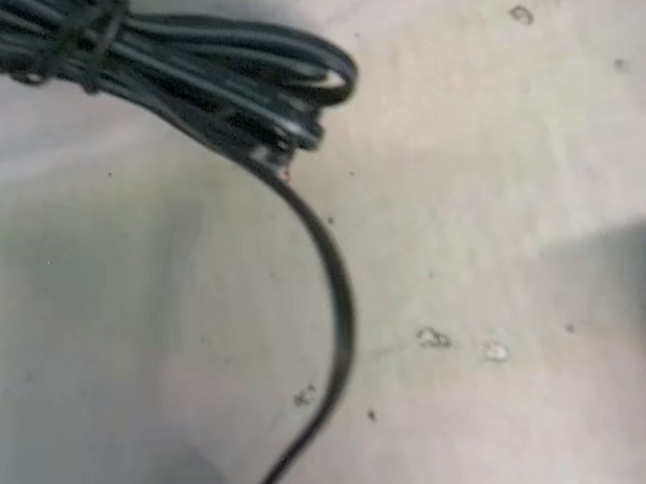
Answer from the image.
Prompt: Is the spot at column 235, row 260 less than 4 cm out from the lens? Return a boolean.
Response: False

Prompt: Is the spot at column 498, row 335 less than 20 cm out from the lens? Return a boolean.
Response: True

Prompt: Is the spot at column 253, row 319 less than 4 cm out from the lens? Return a boolean.
Response: False

Prompt: Is the spot at column 271, row 220 less than 15 cm out from the lens? Return a boolean.
Response: True

Prompt: Is the spot at column 241, row 231 less than 7 cm out from the lens? Return a boolean.
Response: False

Prompt: Is the spot at column 563, row 341 less than 7 cm out from the lens? Return a boolean.
Response: False

